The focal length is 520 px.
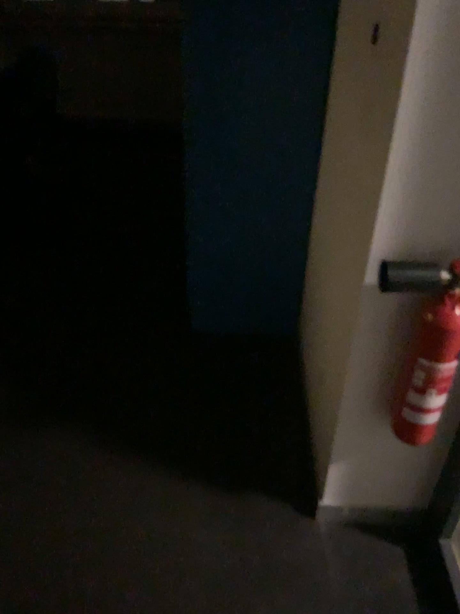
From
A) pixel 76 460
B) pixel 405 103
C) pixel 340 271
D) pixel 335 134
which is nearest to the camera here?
pixel 405 103

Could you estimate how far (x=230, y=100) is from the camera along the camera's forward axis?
6.05ft

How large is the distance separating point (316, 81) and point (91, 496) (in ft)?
5.11

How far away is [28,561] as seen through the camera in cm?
147

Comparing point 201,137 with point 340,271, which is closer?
point 340,271

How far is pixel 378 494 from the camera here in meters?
1.55

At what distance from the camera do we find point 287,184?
2.01 meters

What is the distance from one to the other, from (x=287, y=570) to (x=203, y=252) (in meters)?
1.23

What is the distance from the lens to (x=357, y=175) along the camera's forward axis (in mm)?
1268

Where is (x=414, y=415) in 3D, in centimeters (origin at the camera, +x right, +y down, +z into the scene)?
(44, 27, 123)

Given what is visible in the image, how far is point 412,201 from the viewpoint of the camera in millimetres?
1055

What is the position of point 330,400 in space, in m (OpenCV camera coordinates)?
(0.30, 0.30, 1.55)

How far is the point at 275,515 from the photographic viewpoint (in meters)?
1.61

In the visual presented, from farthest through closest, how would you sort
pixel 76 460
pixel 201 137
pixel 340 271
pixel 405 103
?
pixel 201 137, pixel 76 460, pixel 340 271, pixel 405 103

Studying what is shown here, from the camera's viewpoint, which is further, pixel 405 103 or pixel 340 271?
pixel 340 271

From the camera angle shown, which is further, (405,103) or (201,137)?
(201,137)

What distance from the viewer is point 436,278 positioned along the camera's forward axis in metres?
1.06

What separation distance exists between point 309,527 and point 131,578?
53 cm

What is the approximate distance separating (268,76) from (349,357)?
41.1 inches

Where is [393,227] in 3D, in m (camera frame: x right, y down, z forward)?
(0.34, -0.15, 1.09)

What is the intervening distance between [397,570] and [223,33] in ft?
5.68

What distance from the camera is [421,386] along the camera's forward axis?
1.18 metres

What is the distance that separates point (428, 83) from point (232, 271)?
1366 mm
